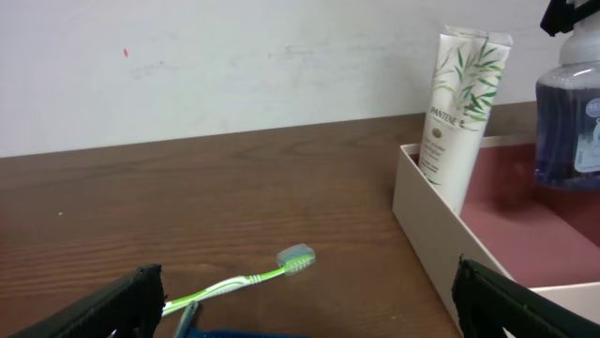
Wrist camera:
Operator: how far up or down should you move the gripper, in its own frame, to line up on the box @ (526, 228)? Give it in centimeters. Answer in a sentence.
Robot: In gripper coordinates, the vertical correction needed to align with the box @ (526, 228) is 14.0 cm down.
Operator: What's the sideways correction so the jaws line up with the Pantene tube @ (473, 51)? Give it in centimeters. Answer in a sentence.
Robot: The side offset from the fingertips to the Pantene tube @ (473, 51) works out to 13.5 cm right.
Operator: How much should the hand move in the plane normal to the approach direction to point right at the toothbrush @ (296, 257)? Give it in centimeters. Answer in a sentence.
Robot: The alignment correction needed for the toothbrush @ (296, 257) in the gripper's own frame is 0.6 cm left and 14.9 cm down.
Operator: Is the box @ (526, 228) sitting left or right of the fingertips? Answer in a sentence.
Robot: The lateral correction needed for the box @ (526, 228) is to the right.
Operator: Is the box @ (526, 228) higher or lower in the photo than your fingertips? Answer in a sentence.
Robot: The box @ (526, 228) is higher in the photo.
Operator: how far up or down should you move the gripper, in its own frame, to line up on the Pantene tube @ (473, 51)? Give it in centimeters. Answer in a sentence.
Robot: The gripper's vertical error to the Pantene tube @ (473, 51), expressed in its own frame, is 5.2 cm up.
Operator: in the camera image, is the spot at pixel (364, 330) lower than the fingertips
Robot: Yes.
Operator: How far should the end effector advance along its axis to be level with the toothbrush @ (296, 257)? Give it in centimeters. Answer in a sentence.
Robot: For the fingertips to be even with the toothbrush @ (296, 257), the arm must advance 17.4 cm.
